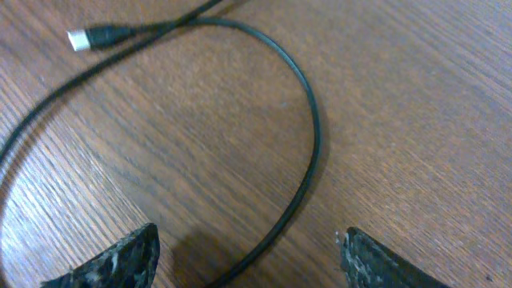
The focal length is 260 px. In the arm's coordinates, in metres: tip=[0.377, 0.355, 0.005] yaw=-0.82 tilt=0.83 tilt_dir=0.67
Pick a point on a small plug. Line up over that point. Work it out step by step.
Small plug: pixel (98, 37)
Spot straight below the gripper: (250, 240)
Gap right in the picture ≈ -0.080 m
Gap up in the picture ≈ 0.097 m
Picture right, in the arm's axes = (cos(yaw), sin(yaw)) = (cos(-0.82), sin(-0.82)) = (0.682, -0.731)
Picture up, in the arm's axes = (-sin(yaw), cos(yaw)) = (0.731, 0.682)
Move = gap right × picture right + gap up × picture up = -0.080 × (0.682, -0.731) + 0.097 × (0.731, 0.682) = (0.016, 0.125) m
New position = tip + move = (0.377, 0.355) + (0.016, 0.125) = (0.393, 0.480) m
Distance to move = √(0.016² + 0.125²) = 0.126 m
Lined up before moving (within 0.02 m)? 0.126 ≥ 0.02, so no
